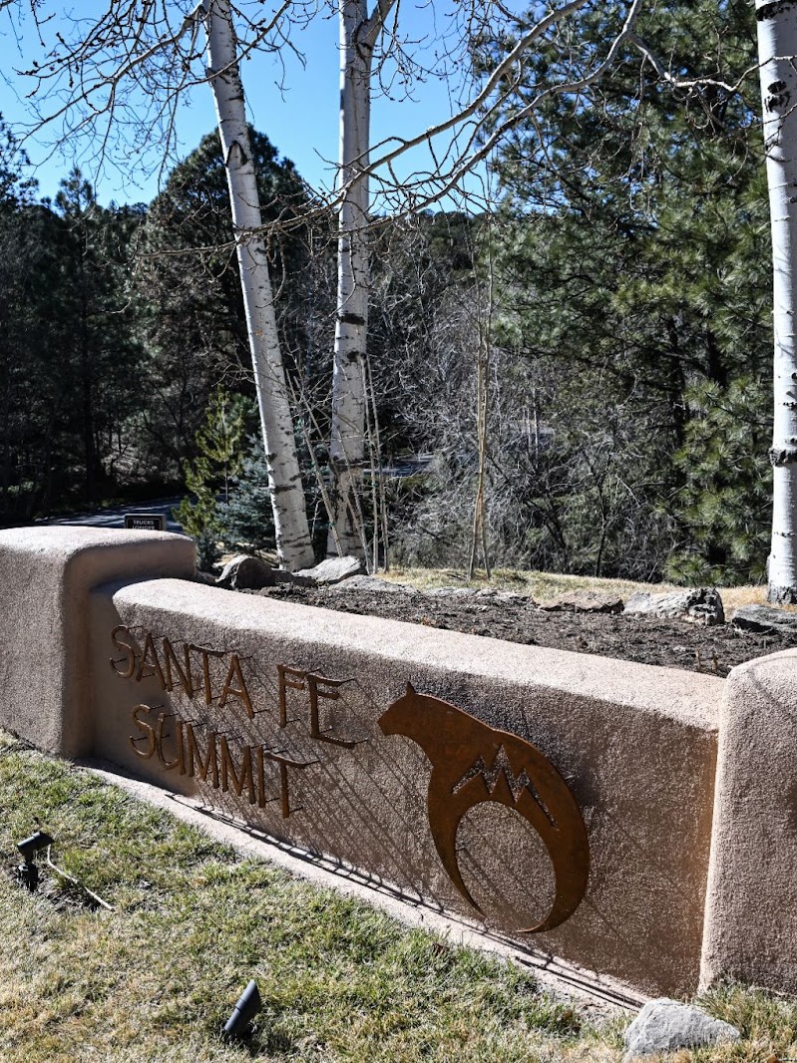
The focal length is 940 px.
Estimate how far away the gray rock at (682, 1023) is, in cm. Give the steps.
Endpoints: (625, 1049), (740, 1031)
Real size ~ 26.3 cm
Size in the image = sqrt((740 - 625)**2 + (1049 - 1031)**2) = 116 px
Distance from the camera = focal length * real size / size in the image = 940 * 26.3 / 116 = 213.1 cm
